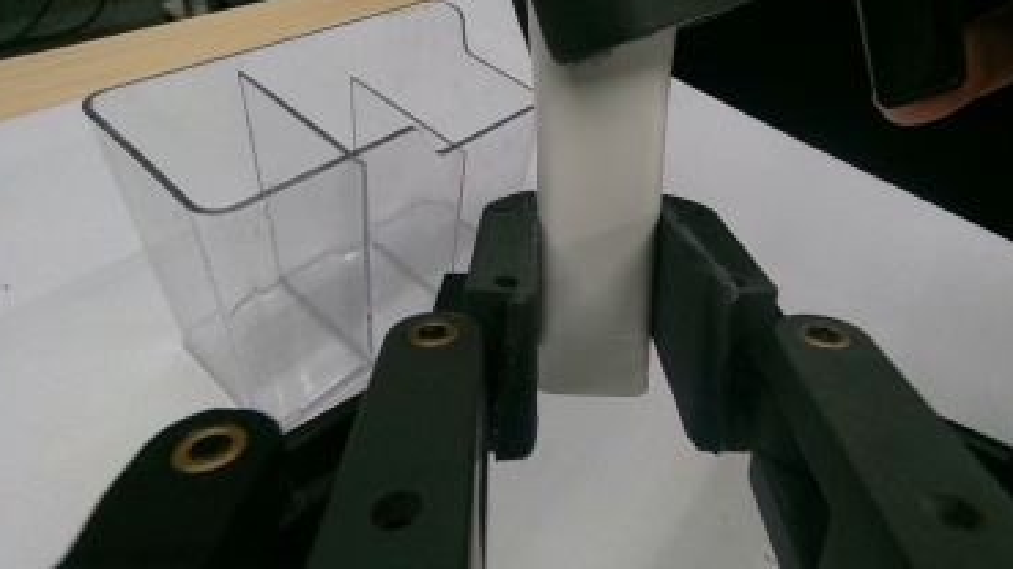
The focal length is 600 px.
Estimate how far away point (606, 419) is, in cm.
22.8
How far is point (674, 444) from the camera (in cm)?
22.6
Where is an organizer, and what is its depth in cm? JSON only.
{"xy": [354, 212], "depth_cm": 16.8}
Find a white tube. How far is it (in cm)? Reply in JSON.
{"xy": [598, 97], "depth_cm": 8.1}
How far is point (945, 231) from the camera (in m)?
0.357
